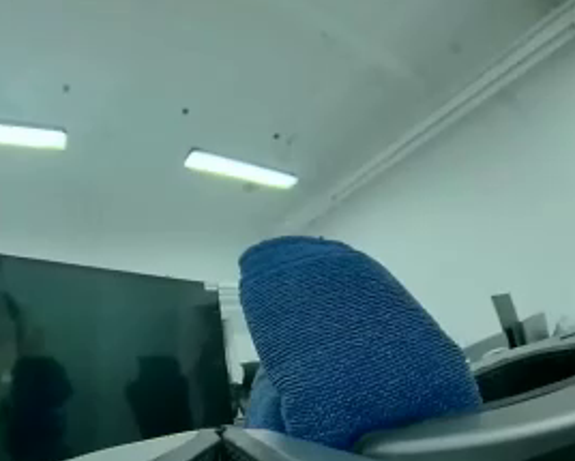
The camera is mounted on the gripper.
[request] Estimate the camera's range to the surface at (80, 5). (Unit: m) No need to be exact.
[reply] The photo places the surface at (80, 5) at a depth of 1.7 metres.
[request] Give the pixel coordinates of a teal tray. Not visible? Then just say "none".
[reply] none
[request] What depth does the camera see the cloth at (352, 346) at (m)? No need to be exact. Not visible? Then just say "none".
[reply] The cloth at (352, 346) sits 0.1 metres from the camera.
